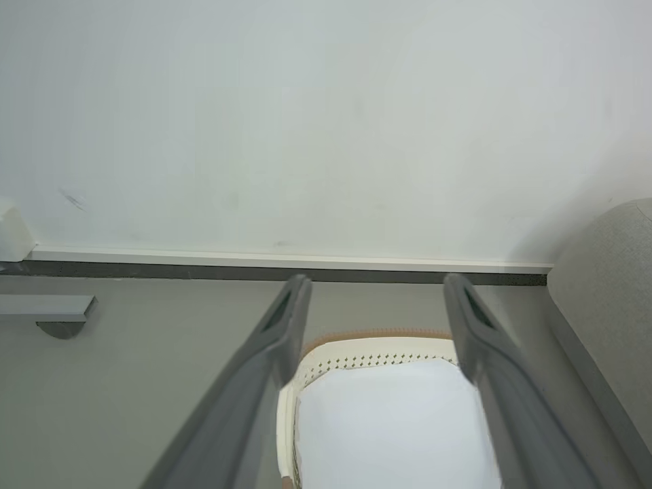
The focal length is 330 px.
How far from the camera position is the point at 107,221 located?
2.115ft

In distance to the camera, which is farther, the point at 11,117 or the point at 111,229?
the point at 111,229

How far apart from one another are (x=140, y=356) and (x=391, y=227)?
0.505m

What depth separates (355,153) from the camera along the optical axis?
0.571 metres

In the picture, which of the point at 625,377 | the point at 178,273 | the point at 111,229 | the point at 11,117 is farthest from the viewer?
the point at 178,273

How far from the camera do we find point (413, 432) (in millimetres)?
438

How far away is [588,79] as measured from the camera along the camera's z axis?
1.601ft

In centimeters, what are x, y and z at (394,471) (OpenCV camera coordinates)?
(8.7, 29.3, 40.4)

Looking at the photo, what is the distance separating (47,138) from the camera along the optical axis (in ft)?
1.803

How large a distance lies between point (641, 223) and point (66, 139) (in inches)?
35.65

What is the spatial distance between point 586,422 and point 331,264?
558mm

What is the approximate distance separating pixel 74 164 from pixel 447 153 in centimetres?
61.5

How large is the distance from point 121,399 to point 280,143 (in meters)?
0.469

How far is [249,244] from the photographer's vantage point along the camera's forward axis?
2.256ft

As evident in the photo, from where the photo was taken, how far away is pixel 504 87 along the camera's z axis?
0.502m

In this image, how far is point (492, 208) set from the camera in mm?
643

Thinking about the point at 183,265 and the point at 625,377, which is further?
the point at 183,265

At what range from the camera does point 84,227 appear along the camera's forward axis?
25.70 inches

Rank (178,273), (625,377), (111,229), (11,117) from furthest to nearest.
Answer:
(178,273) → (111,229) → (11,117) → (625,377)

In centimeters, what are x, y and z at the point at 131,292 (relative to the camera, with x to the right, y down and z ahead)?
(-37.9, 9.5, 69.2)

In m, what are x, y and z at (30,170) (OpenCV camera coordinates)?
(-0.474, -0.119, 0.582)

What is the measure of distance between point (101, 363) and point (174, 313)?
5.36 inches

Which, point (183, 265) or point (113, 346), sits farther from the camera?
point (183, 265)
